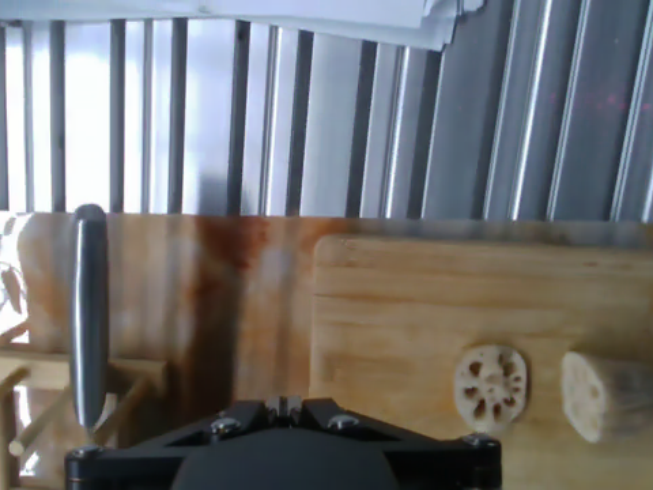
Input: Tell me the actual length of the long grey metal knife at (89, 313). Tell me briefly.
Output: 13.0 centimetres or so.
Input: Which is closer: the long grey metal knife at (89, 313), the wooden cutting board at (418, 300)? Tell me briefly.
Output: The long grey metal knife, it seems.
